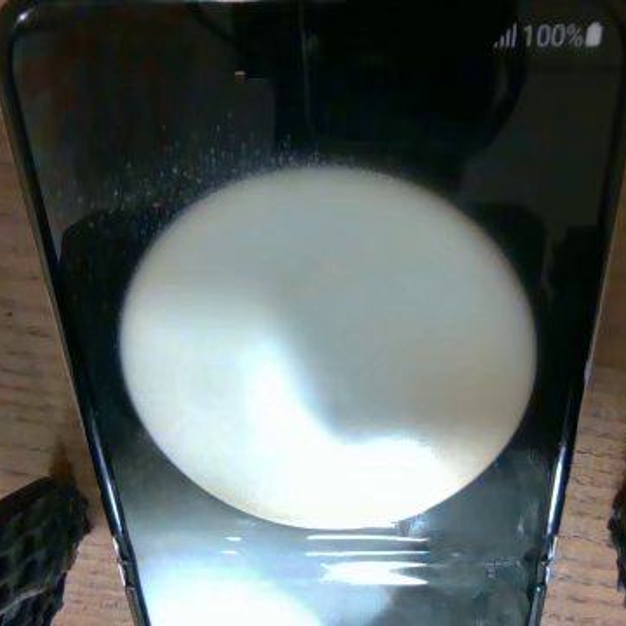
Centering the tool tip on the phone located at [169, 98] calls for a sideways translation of 0.019 m to the left.
